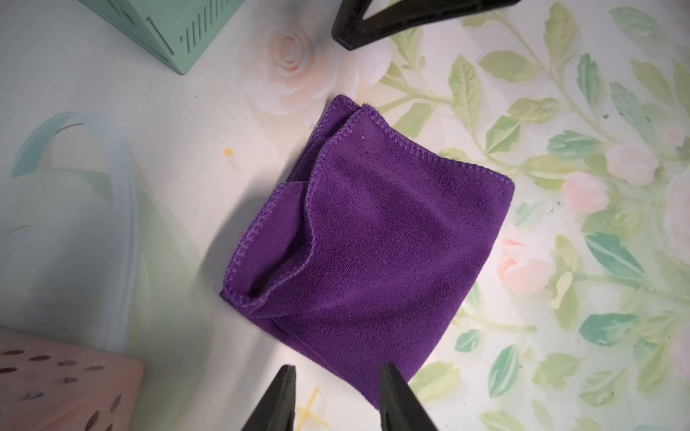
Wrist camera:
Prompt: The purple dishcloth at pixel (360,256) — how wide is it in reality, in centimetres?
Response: 14.5

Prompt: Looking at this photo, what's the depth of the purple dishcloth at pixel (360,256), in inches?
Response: 6.3

